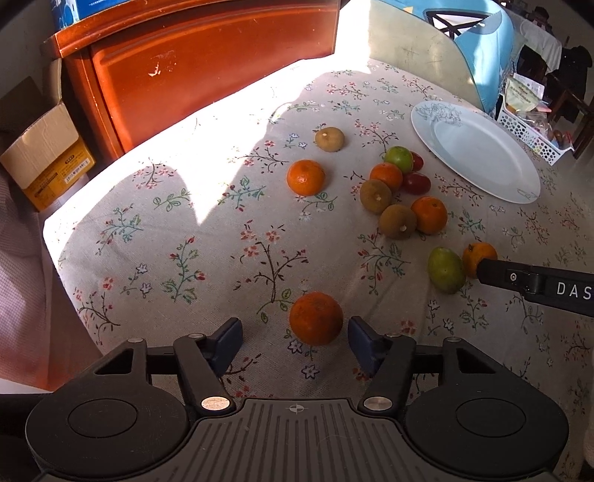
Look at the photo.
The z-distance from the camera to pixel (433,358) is 8.7 centimetres.
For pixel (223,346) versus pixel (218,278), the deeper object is pixel (218,278).
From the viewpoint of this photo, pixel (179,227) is 20.5 centimetres away.
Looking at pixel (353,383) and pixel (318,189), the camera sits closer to pixel (353,383).
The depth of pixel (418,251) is 20.6 centimetres.
